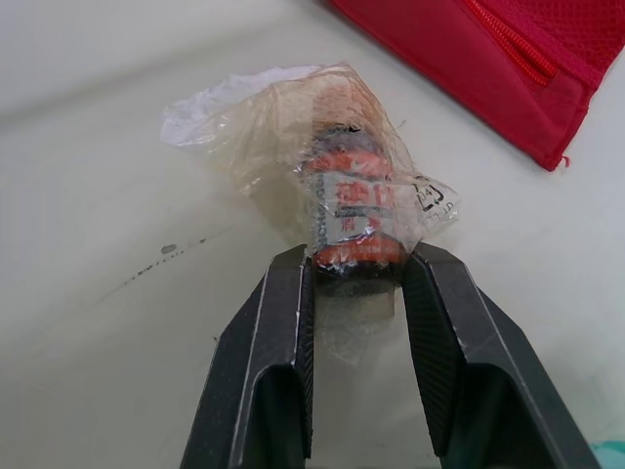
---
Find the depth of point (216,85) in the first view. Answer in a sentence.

The camera sees point (216,85) in the first view at a depth of 12.0 cm.

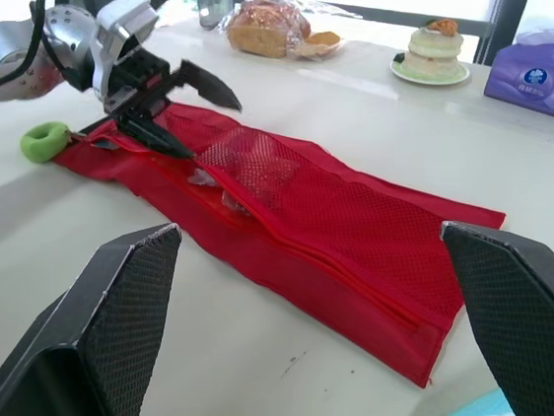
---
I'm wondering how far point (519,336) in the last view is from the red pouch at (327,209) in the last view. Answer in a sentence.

The segment joining the red pouch at (327,209) in the last view and point (519,336) in the last view has a length of 27.2 cm.

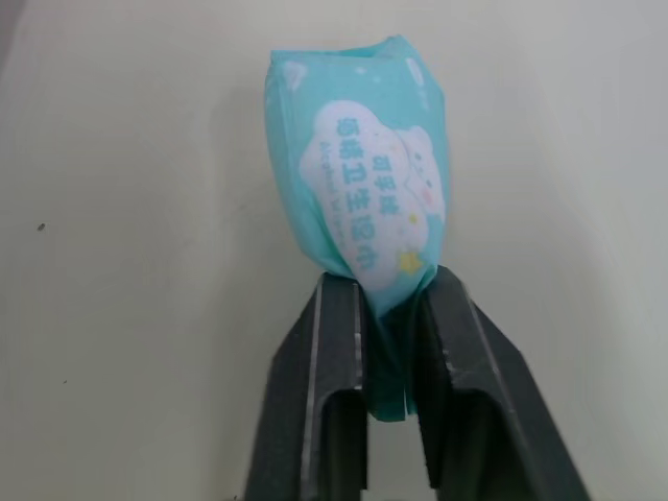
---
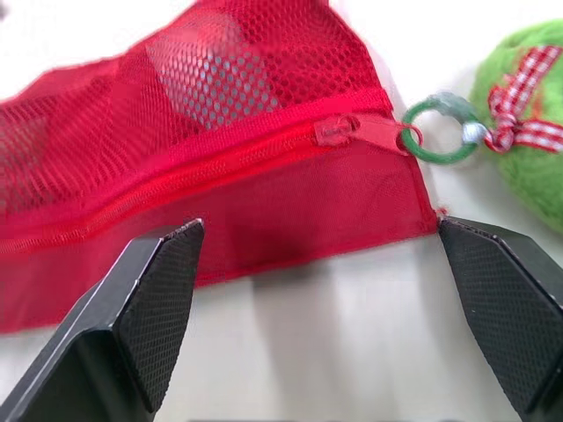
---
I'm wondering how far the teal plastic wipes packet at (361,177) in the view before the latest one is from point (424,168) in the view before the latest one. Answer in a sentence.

Measured point to point, point (424,168) in the view before the latest one and the teal plastic wipes packet at (361,177) in the view before the latest one are 1.5 cm apart.

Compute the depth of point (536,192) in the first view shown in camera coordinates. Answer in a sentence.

The distance between the lens and point (536,192) in the first view shown is 13.1 cm.

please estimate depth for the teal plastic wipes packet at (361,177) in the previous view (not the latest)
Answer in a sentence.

The teal plastic wipes packet at (361,177) in the previous view (not the latest) lies at roughly 7.8 cm from the camera.

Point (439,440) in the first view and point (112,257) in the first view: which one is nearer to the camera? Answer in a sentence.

Between point (439,440) in the first view and point (112,257) in the first view, the one that comes first in depth is point (439,440) in the first view.

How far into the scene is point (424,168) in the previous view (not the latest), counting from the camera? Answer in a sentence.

The camera sees point (424,168) in the previous view (not the latest) at a depth of 8.4 cm.

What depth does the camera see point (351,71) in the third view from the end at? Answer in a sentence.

The distance from the camera to point (351,71) in the third view from the end comes out to 62.5 cm.

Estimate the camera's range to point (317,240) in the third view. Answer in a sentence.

The camera is separated from point (317,240) in the third view by 7.9 cm.

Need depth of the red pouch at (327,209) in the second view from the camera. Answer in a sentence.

The range from the camera to the red pouch at (327,209) in the second view is 34.2 cm.

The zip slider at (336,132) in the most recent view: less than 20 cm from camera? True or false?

true

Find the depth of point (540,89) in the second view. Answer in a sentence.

From where the picture was taken, point (540,89) in the second view is about 49.3 cm away.

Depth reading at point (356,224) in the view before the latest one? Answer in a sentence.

Seen from the camera, point (356,224) in the view before the latest one lies at a depth of 7.6 cm.

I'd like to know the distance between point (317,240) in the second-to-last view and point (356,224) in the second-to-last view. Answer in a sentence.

Between point (317,240) in the second-to-last view and point (356,224) in the second-to-last view, the distance is 0.8 cm.

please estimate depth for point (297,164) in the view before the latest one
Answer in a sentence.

Point (297,164) in the view before the latest one sits 8.2 cm from the camera.

